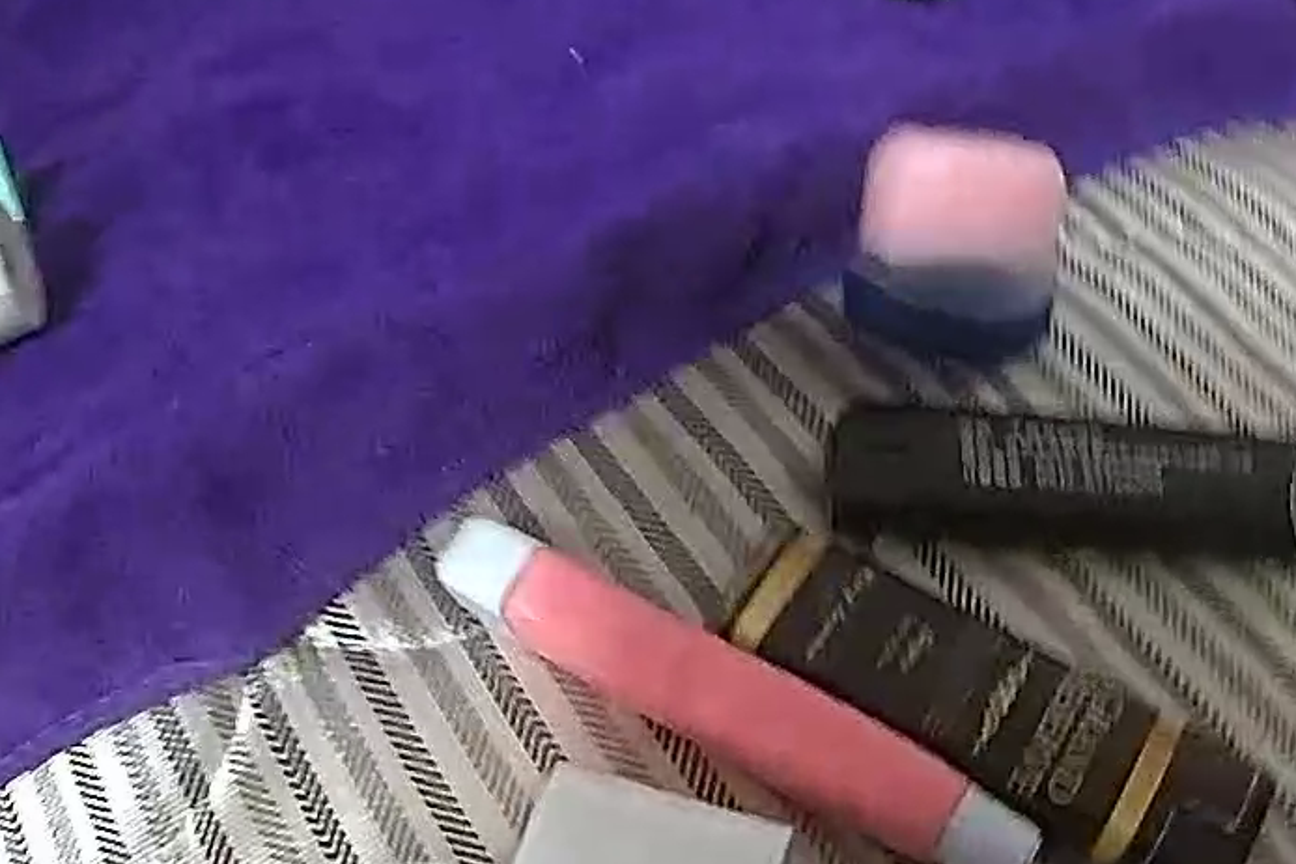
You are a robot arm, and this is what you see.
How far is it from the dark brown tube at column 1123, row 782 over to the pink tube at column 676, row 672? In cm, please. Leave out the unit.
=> 6.0
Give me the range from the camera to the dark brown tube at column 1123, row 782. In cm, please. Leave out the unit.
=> 14.2
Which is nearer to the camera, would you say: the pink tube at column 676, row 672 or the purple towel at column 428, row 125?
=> pink tube
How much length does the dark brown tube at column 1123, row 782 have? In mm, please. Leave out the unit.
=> 77
